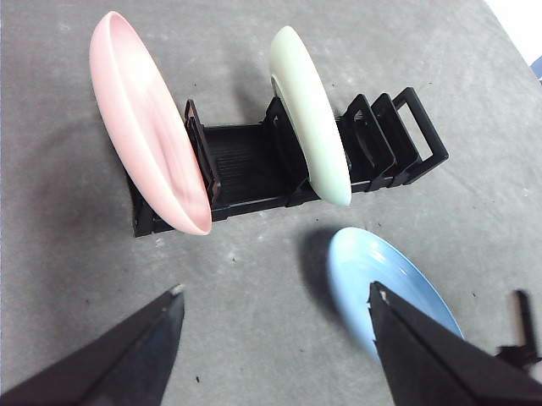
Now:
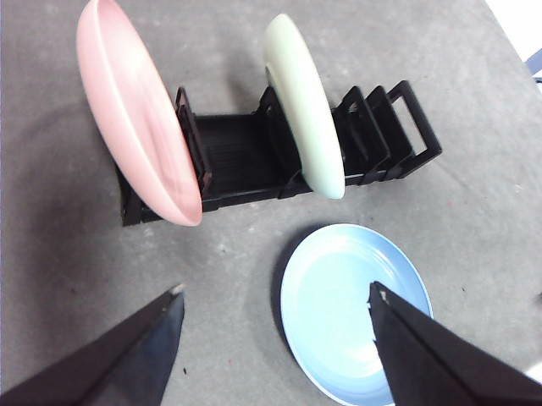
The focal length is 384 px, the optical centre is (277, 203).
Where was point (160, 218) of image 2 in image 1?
[171, 228]
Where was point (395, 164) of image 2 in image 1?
[402, 170]
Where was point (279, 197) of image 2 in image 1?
[287, 205]
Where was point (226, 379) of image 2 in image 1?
[238, 387]
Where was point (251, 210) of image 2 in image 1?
[259, 218]
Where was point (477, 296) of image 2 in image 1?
[488, 301]
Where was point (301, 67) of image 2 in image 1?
[307, 78]
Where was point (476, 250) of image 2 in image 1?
[486, 255]
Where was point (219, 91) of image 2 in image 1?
[227, 103]
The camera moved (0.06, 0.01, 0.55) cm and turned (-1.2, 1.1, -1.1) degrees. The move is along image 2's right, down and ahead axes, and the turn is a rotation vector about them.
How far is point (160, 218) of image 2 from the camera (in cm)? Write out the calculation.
Same point in image 1: (171, 228)
Lens distortion: small
Without the rotation = (171, 228) rotated by (1.2, -1.1, 1.1) degrees = (163, 218)
Disparity in x = 163 - 160 = 3 px, too small to triangulate
Depth by eye: about 39.4 cm
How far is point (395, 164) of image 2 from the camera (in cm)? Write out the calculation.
Same point in image 1: (402, 170)
Lens distortion: small
Without the rotation = (402, 170) rotated by (1.2, -1.1, 1.1) degrees = (395, 164)
Disparity in x = 395 - 395 = 0 px, too small to triangulate
Depth by eye: about 51.5 cm
